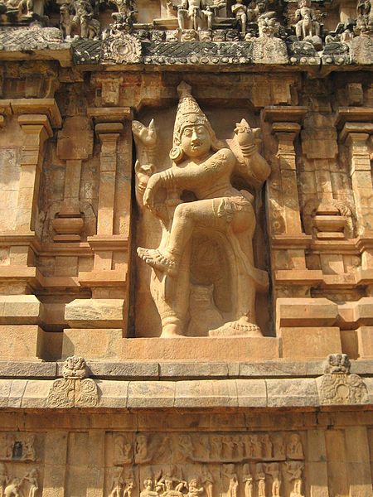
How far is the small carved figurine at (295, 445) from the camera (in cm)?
750.0
